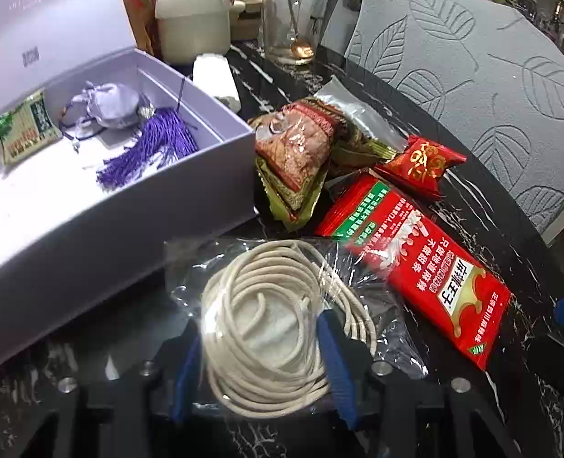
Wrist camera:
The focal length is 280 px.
Please estimate how far the spot at pixel 96,356 lies from the spot at pixel 213,165. (Unit: m) No need to be exact. Answer in JSON. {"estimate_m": 0.11}
Depth estimate for the spot at pixel 404,343, please. (Unit: m) No need to be exact. Answer in JSON. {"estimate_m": 0.12}
In this picture, how far from the camera is the spot at pixel 96,356? (Unit: m) No need to be exact. Answer in JSON. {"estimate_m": 0.10}
The spot at pixel 213,165 is less than 0.084 m from camera, true? Answer in JSON. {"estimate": false}
Depth of the spot at pixel 432,64 from the viewer? (Unit: m) No need to be exact. Answer in JSON. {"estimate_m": 0.31}
Estimate the distance between the camera and the spot at pixel 376,80. (Unit: m) No need to be exact. Answer in JSON. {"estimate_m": 0.33}
Distance, the spot at pixel 404,343 to the spot at pixel 270,80? (Unit: m) No need to be exact. Answer in JSON. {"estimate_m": 0.29}
What is the distance between the camera and the spot at pixel 270,80? (Unit: m) No need to be exact. Answer in JSON. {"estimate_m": 0.29}
